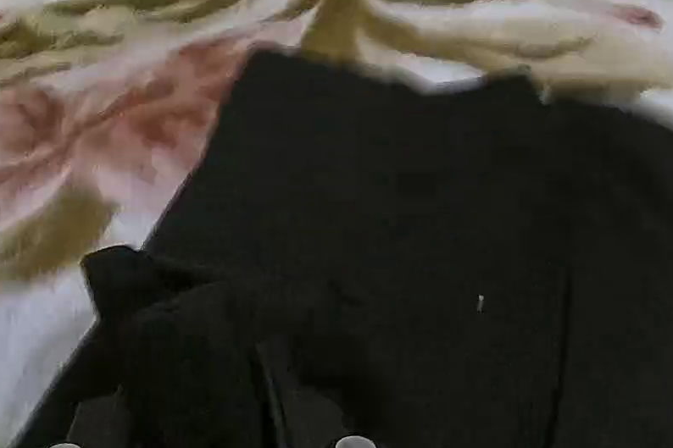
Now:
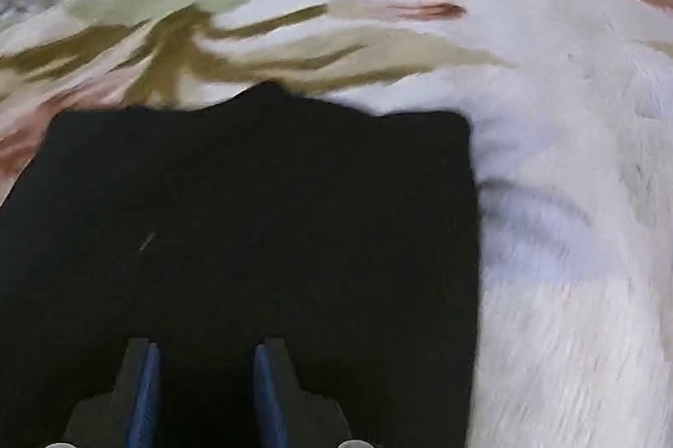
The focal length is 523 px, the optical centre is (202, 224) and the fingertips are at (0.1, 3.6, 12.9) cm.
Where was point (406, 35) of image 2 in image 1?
[630, 38]
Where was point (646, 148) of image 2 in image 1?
out of view
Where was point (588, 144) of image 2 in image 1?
out of view
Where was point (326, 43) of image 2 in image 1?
[551, 31]
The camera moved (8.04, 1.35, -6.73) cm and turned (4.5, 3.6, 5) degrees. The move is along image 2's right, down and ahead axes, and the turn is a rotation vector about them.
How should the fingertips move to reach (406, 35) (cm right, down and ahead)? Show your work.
Match in image 1: (630, 38)
Lens distortion: too large to triangulate
Depth by eye ≈ 27.7 cm
Right of the camera ≈ 12.0 cm
Down from the camera ≈ -11.2 cm
From the fingertips = (right, down, depth) - fingertips = (12.0, -11.2, 27.7) - (0.1, 3.6, 12.9) = (11.9, -14.8, 14.8) cm
Is that point where the fingertips would close? no
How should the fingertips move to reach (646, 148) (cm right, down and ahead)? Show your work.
Match in image 1: out of view, so can't triangulate
Depth by eye ≈ 16.6 cm
Right of the camera ≈ 19.5 cm
Down from the camera ≈ -3.4 cm
From the fingertips = (right, down, depth) - fingertips = (19.5, -3.4, 16.6) - (0.1, 3.6, 12.9) = (19.4, -7.0, 3.7) cm
Is that point where the fingertips would close? no
